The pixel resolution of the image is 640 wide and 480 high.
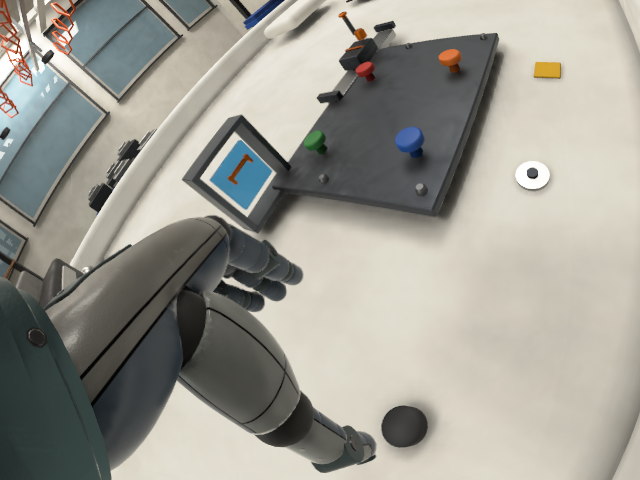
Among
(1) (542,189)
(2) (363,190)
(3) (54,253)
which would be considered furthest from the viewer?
(3) (54,253)

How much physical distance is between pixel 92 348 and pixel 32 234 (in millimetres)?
7880

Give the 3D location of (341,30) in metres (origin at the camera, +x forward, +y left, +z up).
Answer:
(1.016, -0.080, 0.780)

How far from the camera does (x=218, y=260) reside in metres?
0.104

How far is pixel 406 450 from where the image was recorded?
268 millimetres

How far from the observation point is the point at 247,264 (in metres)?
0.149

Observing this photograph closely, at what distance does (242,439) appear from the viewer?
378mm

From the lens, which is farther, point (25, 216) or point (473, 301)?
point (25, 216)

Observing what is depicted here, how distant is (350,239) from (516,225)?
23.1 cm

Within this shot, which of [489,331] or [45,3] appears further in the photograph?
[45,3]

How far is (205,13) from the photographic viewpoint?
6.493m

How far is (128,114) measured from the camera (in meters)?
5.996

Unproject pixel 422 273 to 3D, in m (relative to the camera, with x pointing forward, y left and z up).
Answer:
(0.369, -0.123, -0.040)

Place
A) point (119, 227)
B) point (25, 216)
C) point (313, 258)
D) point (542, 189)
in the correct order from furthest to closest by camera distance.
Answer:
point (25, 216)
point (119, 227)
point (313, 258)
point (542, 189)

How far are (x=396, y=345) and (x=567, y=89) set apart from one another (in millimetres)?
470

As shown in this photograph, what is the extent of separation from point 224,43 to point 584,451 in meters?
9.214

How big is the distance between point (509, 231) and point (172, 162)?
52.08 inches

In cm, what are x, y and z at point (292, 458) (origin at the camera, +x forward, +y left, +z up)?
(32.7, 3.4, -26.6)

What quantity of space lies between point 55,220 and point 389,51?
753.8 centimetres

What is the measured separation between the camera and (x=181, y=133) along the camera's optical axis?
1.368 meters

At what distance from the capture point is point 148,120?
636.7cm

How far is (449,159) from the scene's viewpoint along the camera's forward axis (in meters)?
0.384

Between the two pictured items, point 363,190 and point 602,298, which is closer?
point 602,298
